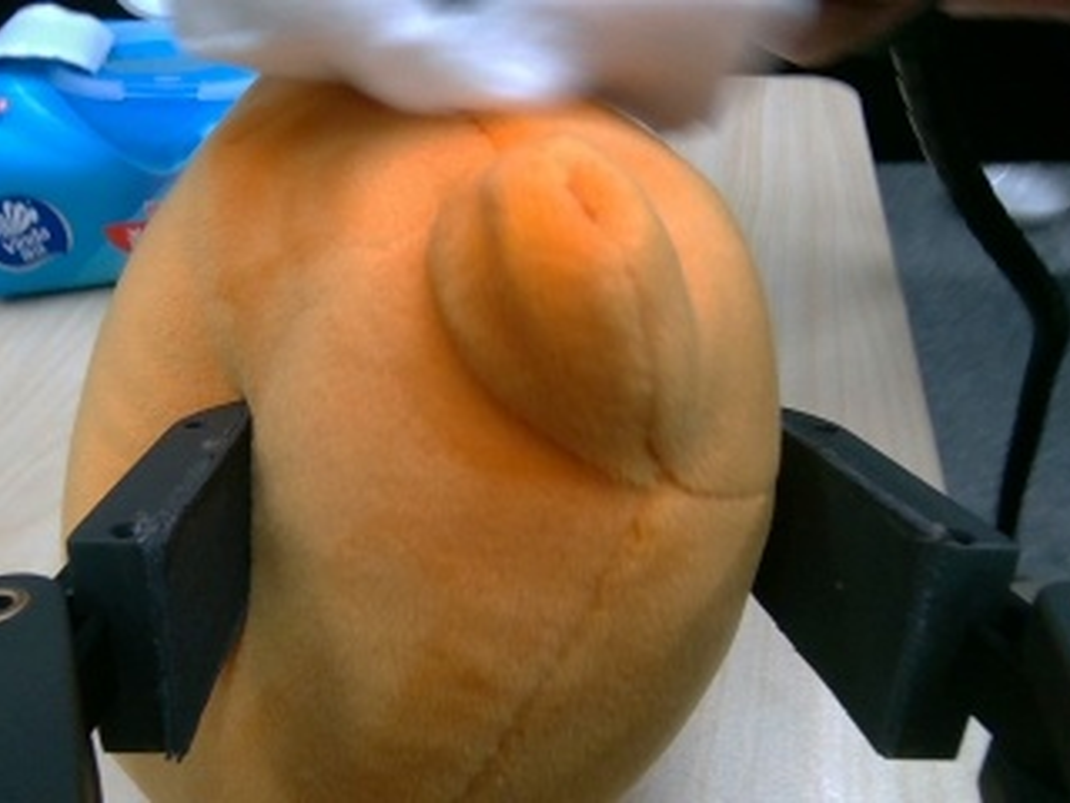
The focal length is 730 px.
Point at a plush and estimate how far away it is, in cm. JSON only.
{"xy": [446, 436], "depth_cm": 7.1}
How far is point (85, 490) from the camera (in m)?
0.10
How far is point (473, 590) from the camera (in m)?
0.07
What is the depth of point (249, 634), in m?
0.08
